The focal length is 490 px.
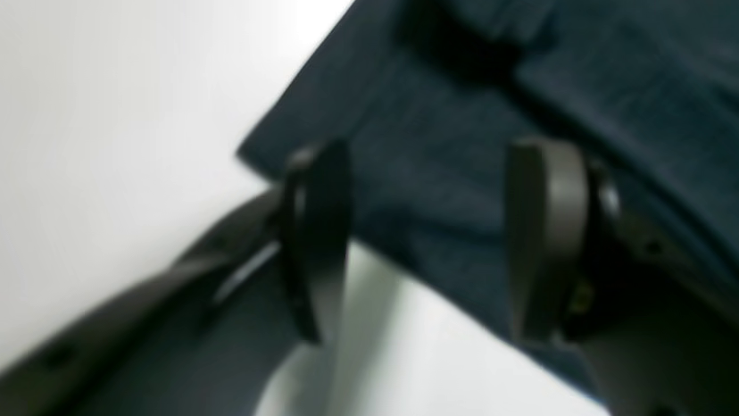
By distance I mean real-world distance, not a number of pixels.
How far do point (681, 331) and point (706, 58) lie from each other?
0.565ft

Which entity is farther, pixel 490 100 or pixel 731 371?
pixel 490 100

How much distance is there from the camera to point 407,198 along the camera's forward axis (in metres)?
0.152

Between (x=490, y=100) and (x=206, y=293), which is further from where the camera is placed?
(x=490, y=100)

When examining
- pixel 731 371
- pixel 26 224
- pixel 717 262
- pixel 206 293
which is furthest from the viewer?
pixel 717 262

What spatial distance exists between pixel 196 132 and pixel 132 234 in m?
0.031

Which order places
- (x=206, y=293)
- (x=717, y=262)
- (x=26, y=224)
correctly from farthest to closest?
(x=717, y=262) > (x=26, y=224) > (x=206, y=293)

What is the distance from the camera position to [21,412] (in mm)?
52

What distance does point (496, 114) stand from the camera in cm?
15.9

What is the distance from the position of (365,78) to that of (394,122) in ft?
0.052

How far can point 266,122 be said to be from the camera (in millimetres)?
142

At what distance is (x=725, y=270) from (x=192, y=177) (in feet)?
0.674

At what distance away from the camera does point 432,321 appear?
0.506 ft

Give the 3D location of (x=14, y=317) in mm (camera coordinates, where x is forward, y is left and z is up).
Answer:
(128, 84, -26)

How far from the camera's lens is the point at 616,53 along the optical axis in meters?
0.171

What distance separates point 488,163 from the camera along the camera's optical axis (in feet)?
0.522

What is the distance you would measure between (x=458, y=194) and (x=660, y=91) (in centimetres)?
9.7

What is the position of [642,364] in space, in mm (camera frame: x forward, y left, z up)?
(72, -43, -25)

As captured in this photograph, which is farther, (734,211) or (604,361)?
(734,211)

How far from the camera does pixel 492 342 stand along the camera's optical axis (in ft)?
0.522

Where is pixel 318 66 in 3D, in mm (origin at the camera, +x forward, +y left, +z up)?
(146, 14, 41)

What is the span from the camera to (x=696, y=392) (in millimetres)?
60

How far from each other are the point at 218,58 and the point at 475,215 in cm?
8.9
